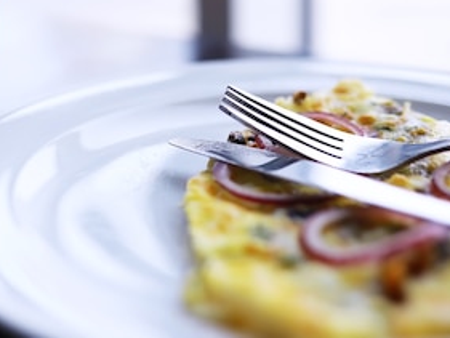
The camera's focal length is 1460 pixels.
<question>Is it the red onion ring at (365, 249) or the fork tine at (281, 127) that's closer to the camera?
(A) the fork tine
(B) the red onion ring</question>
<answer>B</answer>
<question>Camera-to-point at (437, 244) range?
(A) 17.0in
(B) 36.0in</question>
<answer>A</answer>
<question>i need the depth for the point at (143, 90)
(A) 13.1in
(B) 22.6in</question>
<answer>B</answer>
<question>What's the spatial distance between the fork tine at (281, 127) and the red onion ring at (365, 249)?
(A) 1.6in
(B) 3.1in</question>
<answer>B</answer>
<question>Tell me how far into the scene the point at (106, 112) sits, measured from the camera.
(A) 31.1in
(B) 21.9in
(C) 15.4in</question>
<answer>B</answer>
